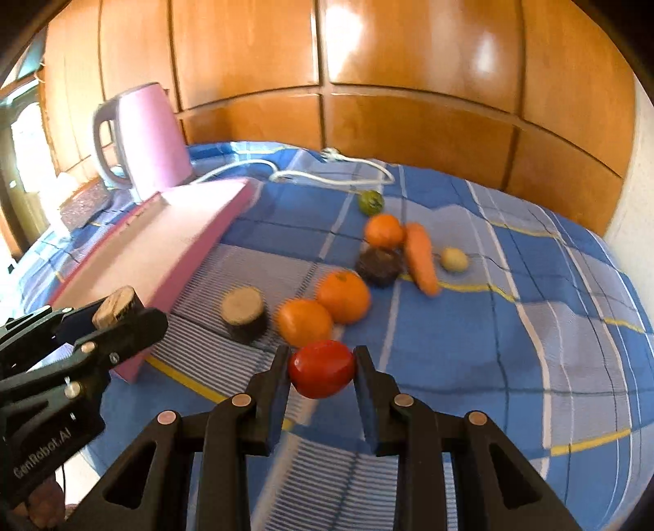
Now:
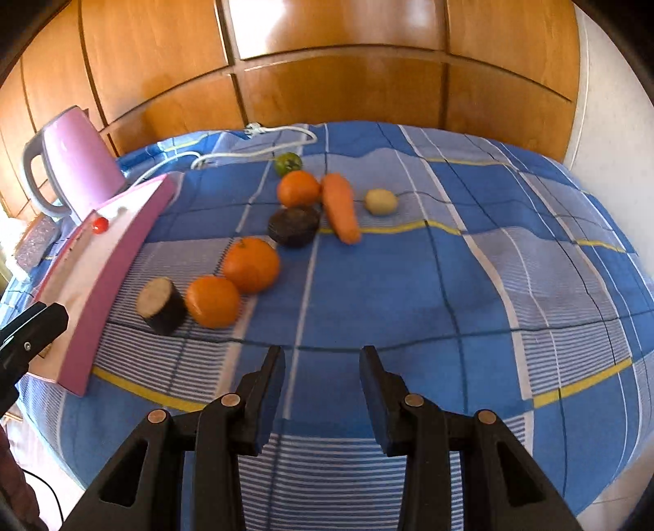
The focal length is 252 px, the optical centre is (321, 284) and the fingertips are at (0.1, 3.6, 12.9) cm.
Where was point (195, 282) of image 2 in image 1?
[293, 302]
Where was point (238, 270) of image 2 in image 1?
[334, 300]
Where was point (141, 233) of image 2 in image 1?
[218, 232]
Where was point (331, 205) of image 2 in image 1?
[414, 255]
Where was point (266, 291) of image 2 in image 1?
[354, 324]
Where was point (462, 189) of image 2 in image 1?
[518, 258]
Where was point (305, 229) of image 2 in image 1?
[392, 273]
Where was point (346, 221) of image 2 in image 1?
[427, 274]
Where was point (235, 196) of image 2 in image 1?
[315, 220]
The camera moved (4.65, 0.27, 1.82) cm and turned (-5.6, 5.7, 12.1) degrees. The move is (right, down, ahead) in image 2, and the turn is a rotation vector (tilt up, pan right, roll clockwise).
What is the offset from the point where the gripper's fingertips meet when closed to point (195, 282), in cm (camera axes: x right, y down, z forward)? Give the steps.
Match in image 1: (293, 302)
Lens distortion: too large to triangulate
Estimated depth: about 14.5 cm
Right of the camera: about -7.9 cm
Down from the camera: about -0.2 cm
From the fingertips = (right, down, depth) - fingertips = (-7.9, -0.2, 14.5) - (0.1, 3.6, 12.9) = (-8.0, -3.8, 1.6) cm
Between the fingers? no
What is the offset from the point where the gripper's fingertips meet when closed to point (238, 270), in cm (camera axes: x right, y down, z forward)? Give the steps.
Match in image 1: (334, 300)
Lens distortion: small
With the camera's turn undone = (334, 300) rotated by (5.6, -5.7, -12.1) degrees = (310, 275)
Shift in x = 310 - 238 = 72 px
Pixels from centre = 310 - 321 = -11 px
Depth = (focal length * move right - pixels from centre * move ahead) / shift = (252 * 4.65 - (-11) * 1.82) / 72 = (1171.8 - (-20.02)) / 72 = 1191.82 / 72 = 16.6 cm
Right of the camera: about -5.7 cm
Down from the camera: about -1.0 cm
From the fingertips = (right, down, depth) - fingertips = (-5.7, -1.0, 16.6) - (0.1, 3.6, 12.9) = (-5.8, -4.6, 3.7) cm
Between the fingers? no
